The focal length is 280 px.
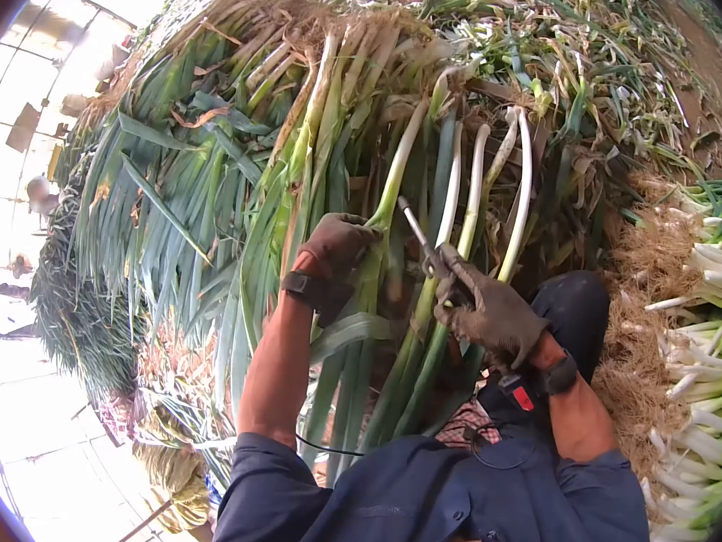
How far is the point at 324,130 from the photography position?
469 mm

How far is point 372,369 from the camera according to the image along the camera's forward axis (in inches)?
15.52

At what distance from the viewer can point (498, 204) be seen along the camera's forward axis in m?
0.723

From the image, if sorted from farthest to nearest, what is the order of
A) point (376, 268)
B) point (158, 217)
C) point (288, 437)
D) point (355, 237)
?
1. point (158, 217)
2. point (376, 268)
3. point (355, 237)
4. point (288, 437)

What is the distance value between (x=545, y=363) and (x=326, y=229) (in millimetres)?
324

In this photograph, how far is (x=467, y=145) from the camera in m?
0.530

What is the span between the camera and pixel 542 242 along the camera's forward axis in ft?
2.327

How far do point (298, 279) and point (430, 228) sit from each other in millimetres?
270

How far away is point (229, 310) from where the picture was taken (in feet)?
1.755

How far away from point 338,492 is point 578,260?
0.860 metres

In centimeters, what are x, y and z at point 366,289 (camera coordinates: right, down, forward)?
(0.8, 2.7, 42.2)

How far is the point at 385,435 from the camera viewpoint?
362mm

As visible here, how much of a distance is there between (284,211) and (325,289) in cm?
17.5

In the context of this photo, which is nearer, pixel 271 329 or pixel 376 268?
pixel 271 329

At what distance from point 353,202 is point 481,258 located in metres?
0.267

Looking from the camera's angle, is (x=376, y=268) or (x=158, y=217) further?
(x=158, y=217)

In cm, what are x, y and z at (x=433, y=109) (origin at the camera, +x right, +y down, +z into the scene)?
(14.5, -33.0, 49.9)

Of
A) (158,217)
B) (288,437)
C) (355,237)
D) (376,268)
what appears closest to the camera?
(288,437)

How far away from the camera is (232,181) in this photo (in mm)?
514

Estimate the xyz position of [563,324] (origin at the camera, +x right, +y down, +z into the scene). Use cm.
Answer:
(25.6, 7.0, 28.9)

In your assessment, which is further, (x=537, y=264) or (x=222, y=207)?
(x=537, y=264)

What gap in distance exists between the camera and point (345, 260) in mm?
398

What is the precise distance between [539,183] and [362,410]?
2.337 feet
